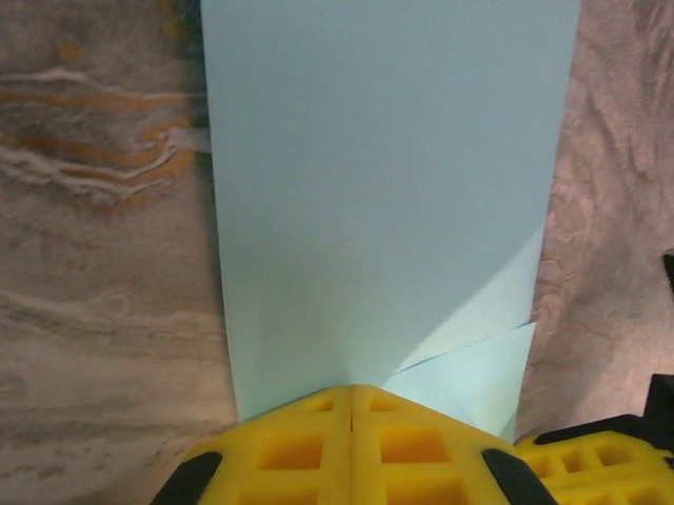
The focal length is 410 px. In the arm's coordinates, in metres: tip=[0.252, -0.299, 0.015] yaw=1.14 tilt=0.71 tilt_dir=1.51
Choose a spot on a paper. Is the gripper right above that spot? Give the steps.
Paper: pixel (384, 130)
Where the gripper would land: (343, 405)
Offset right in the picture ≈ 0.010 m
Offset up in the picture ≈ 0.061 m
Picture right, in the arm's axes = (cos(yaw), sin(yaw)) = (cos(1.14), sin(1.14)) = (0.418, 0.909)
Picture up, in the arm's axes = (-sin(yaw), cos(yaw)) = (-0.909, 0.418)
Move = offset right × picture right + offset up × picture up = 0.010 × (0.418, 0.909) + 0.061 × (-0.909, 0.418) = (-0.051, 0.035) m
Target = tip + move = (0.252, -0.299) + (-0.051, 0.035) = (0.201, -0.264) m
Length of the move = √((-0.051)² + 0.035²) = 0.062 m
Lined up (within 0.02 m)? 0.062 ≥ 0.02, so no
